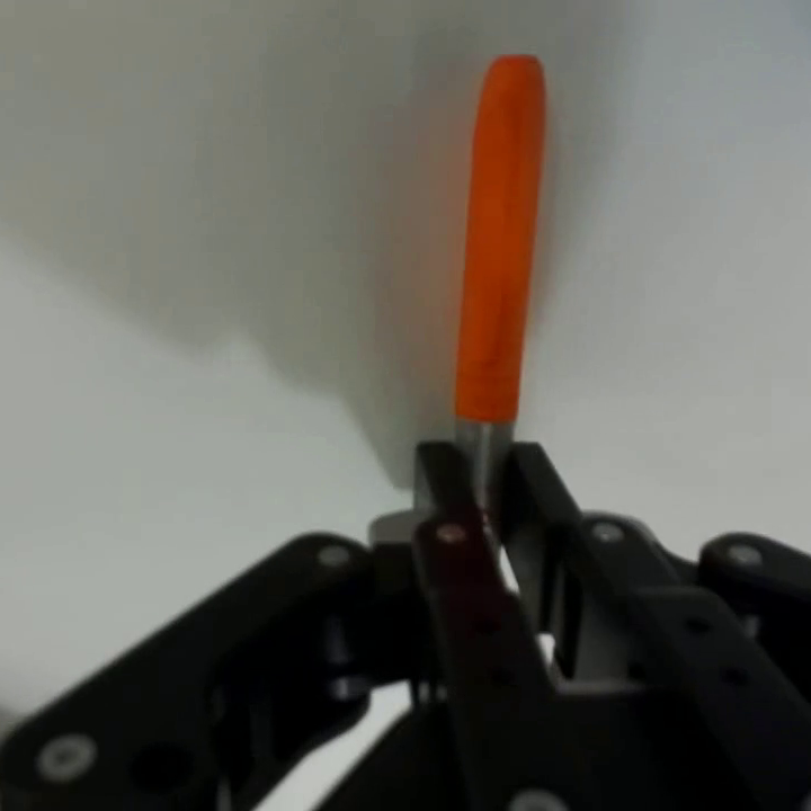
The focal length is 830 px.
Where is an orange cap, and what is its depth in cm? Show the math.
Pixel: (508, 142)
Endpoints: (485, 421), (515, 56)
Size in pixels = sqrt((515 - 485)**2 + (421 - 56)**2) = 366 px
Actual size ~ 6.5 cm
Depth = focal length * actual size / size in pixels = 830 * 6.5 / 366 = 14.7 cm
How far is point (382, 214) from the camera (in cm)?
15.8
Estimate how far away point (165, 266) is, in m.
0.160
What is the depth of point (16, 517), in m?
0.179
